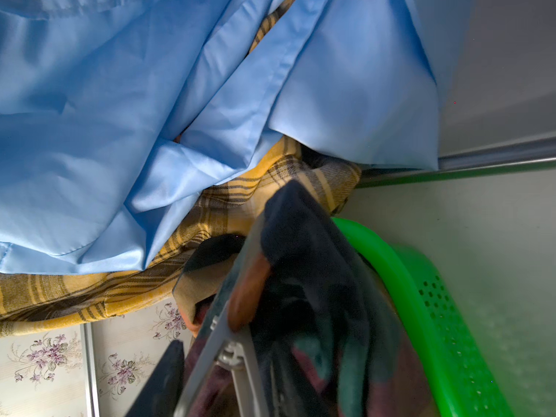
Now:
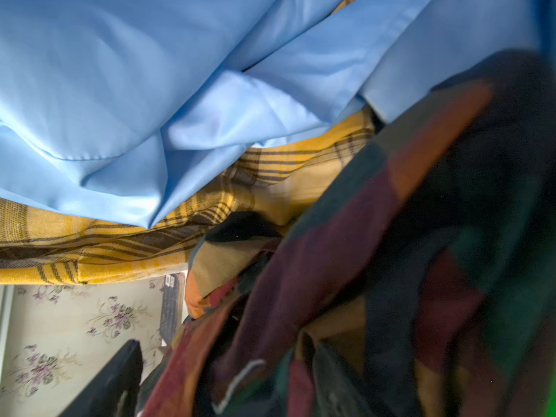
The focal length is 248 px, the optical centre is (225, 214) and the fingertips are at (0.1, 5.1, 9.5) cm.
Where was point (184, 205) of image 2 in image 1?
[171, 242]
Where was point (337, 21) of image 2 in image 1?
[242, 74]
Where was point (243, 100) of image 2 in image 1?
[177, 167]
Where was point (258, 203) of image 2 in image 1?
[230, 225]
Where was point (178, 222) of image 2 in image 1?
[172, 254]
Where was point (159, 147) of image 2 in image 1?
[127, 216]
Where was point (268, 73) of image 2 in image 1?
[199, 132]
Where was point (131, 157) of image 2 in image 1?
[107, 233]
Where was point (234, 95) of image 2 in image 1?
[171, 163]
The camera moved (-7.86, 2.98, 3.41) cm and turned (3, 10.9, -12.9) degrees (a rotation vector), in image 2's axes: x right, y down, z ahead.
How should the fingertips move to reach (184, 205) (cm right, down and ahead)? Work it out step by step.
Match in image 1: (171, 242)
Lens distortion: small
Without the rotation = (171, 242) rotated by (-3, -10.9, 12.9) degrees = (112, 238)
Parallax in x = 112 - 184 = -72 px
Pixels from centre = 112 - 225 = -113 px
Depth = (focal length * move right - pixels from centre * move ahead) / parallax = (248 * (-7.86) - (-113) * 3.41) / (-72) = (-1949.28 - (-385.33)) / (-72) = -1563.95 / (-72) = 21.7 cm
Right of the camera = (x - centre x) * depth / focal length = (184 - 225) * 21.7 / 248 = -3.6 cm
Down from the camera = (y - centre y) * depth / focal length = (205 - 214) * 21.7 / 248 = -0.8 cm
From the fingertips = (right, down, depth) - fingertips = (-3.6, -0.8, 21.7) - (0.1, 5.1, 9.5) = (-3.7, -5.9, 12.2) cm
Between the fingers? no
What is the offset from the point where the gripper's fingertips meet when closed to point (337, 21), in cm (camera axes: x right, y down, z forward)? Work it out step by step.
Match in image 1: (242, 74)
Lens distortion: small
Without the rotation = (242, 74) rotated by (-3, -10.9, 12.9) degrees = (224, 93)
Parallax in x = 224 - 337 = -113 px
Pixels from centre = 224 - 225 = -1 px
Depth = (focal length * move right - pixels from centre * move ahead) / parallax = (248 * (-7.86) - (-1) * 3.41) / (-113) = (-1949.28 - (-3.41)) / (-113) = -1945.87 / (-113) = 17.2 cm
Right of the camera ≈ 7.9 cm
Down from the camera ≈ -12.5 cm
From the fingertips = (right, down, depth) - fingertips = (7.9, -12.5, 17.2) - (0.1, 5.1, 9.5) = (7.8, -17.6, 7.7) cm
Between the fingers? no
